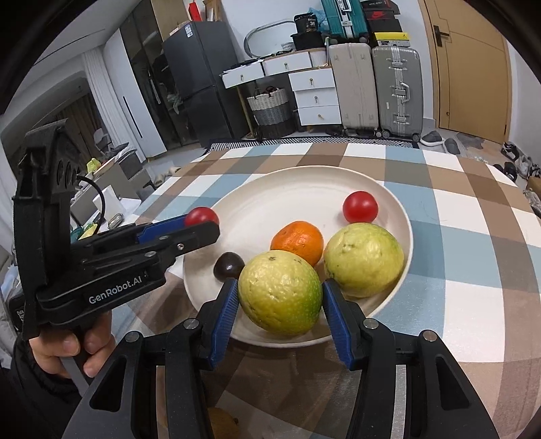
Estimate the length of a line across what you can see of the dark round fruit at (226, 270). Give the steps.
Real span ≈ 2.5 cm
Opposite edges: (221, 281), (235, 253)
Span in the image = √((235 - 221)² + (281 - 253)²) = 31 px
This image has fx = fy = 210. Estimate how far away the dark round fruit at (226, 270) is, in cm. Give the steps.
Distance from the camera = focal length · real span / span in the image = 210 · 2.5 / 31 = 16.9 cm
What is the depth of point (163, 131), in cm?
224.8
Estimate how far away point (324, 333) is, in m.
0.12
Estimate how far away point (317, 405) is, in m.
0.09
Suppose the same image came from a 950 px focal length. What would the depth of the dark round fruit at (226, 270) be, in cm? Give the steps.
Distance from the camera = focal length · real span / span in the image = 950 · 2.5 / 31 = 76.6 cm
